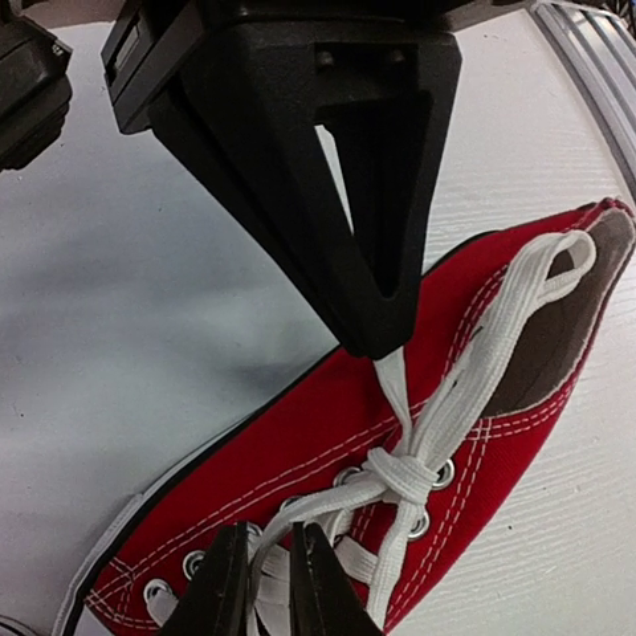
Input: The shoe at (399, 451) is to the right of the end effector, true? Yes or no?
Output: Yes
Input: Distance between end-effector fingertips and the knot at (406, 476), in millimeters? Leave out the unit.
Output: 33
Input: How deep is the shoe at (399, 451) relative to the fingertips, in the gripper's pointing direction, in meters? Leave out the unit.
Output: 0.015
